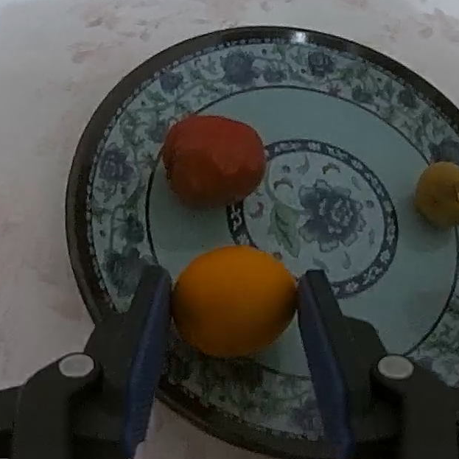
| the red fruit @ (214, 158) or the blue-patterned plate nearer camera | the red fruit |
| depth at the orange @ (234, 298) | 4 in |
